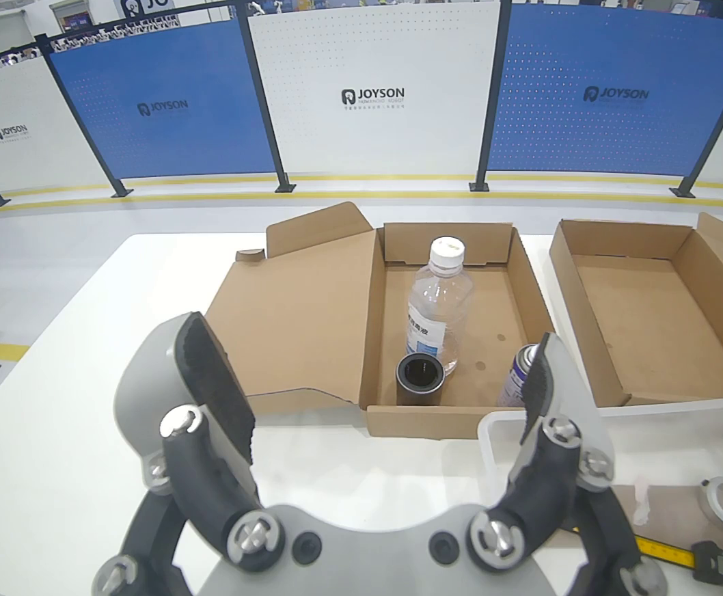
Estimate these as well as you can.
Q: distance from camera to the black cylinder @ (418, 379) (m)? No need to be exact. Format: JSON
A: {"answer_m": 0.3}
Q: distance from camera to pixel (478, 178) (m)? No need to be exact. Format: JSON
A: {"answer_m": 2.3}
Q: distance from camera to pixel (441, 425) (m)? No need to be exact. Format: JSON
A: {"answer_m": 0.3}
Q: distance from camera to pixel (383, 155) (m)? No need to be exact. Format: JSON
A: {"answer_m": 2.4}
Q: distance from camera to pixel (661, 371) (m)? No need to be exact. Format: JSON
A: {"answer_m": 0.4}
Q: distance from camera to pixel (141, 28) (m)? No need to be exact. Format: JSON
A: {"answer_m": 2.0}
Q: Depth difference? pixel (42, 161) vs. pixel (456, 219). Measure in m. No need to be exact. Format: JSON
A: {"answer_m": 0.7}
